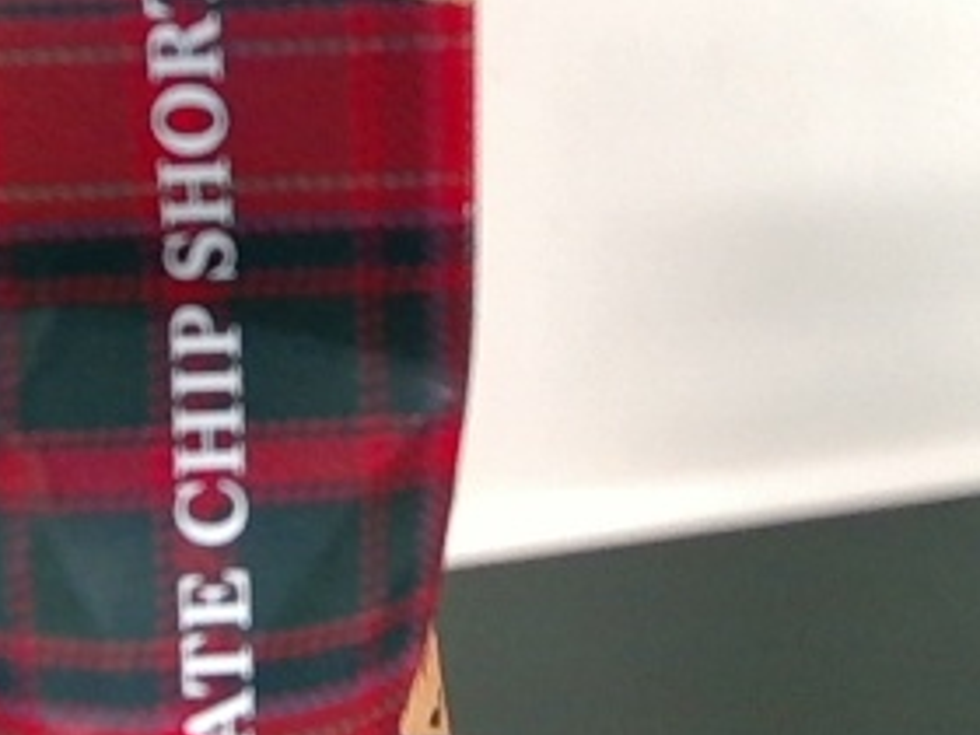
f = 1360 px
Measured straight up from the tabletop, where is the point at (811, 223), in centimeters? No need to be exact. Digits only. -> 0
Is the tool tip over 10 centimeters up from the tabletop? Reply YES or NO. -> YES
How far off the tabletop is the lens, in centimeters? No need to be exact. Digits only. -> 36
